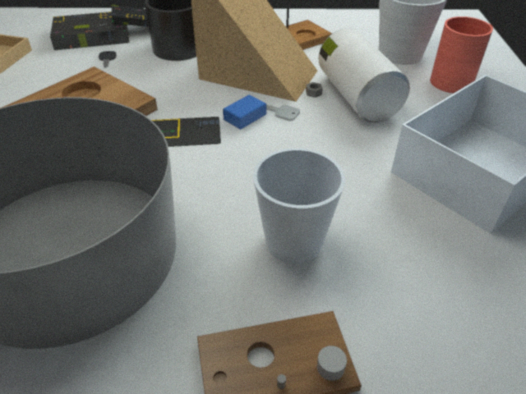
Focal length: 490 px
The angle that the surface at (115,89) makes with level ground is 0°.
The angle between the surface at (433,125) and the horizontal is 90°.
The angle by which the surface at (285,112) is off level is 0°.
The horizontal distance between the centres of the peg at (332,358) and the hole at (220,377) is 0.077 meters.
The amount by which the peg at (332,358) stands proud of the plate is 0.012 meters.
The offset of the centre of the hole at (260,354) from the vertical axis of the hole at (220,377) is 0.033 meters.
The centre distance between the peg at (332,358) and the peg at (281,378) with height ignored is 0.037 meters.
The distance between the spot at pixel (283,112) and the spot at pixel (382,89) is 0.117 meters.
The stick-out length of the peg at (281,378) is 0.010 meters.
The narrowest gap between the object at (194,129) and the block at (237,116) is 0.004 meters.
